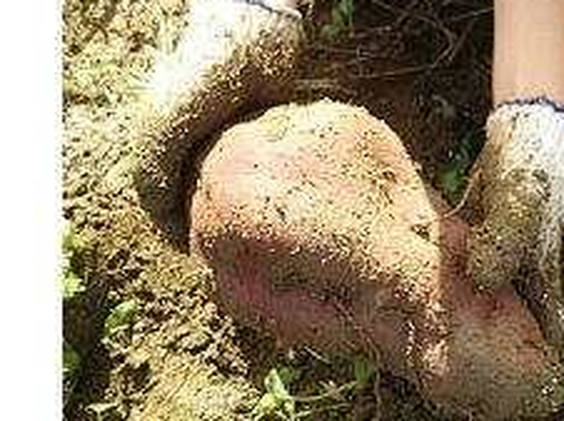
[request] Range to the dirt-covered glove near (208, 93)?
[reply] Somewhere near 99.1 cm.
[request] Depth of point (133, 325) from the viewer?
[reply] Roughly 135.4 cm from the viewpoint.
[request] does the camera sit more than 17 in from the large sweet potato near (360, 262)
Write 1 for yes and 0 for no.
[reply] 1
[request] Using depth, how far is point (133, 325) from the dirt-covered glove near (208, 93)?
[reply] I get 43.3 cm.
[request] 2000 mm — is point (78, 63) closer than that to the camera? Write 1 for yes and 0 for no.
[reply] 1
